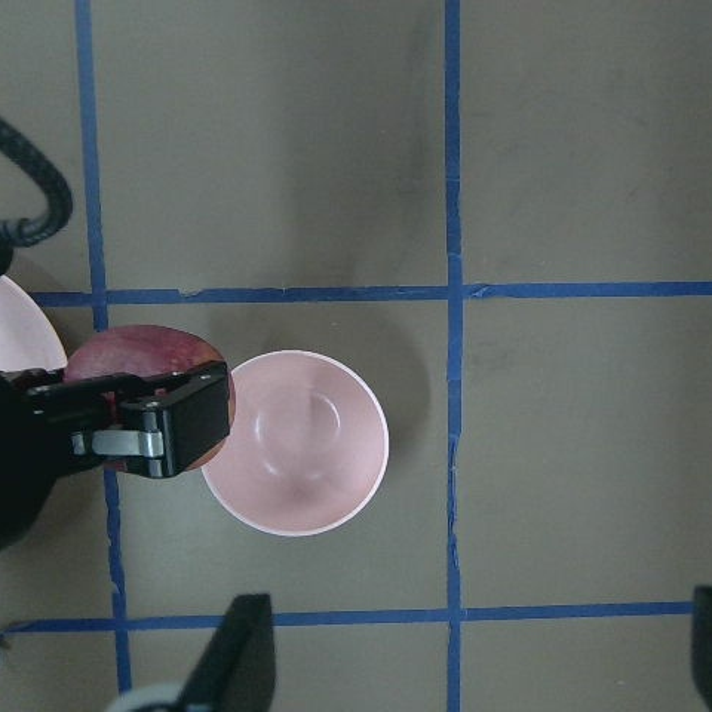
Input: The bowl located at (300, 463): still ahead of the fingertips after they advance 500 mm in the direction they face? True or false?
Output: false
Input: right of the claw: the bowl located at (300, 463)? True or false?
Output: false
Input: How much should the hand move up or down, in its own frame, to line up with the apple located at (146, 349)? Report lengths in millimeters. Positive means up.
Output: 47
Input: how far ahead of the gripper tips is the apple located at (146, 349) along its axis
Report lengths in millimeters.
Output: 142
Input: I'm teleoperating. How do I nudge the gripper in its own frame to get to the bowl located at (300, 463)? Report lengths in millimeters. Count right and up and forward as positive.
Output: (-106, -53, 331)
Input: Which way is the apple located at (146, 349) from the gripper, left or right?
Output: left
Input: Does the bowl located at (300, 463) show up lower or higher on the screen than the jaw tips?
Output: higher
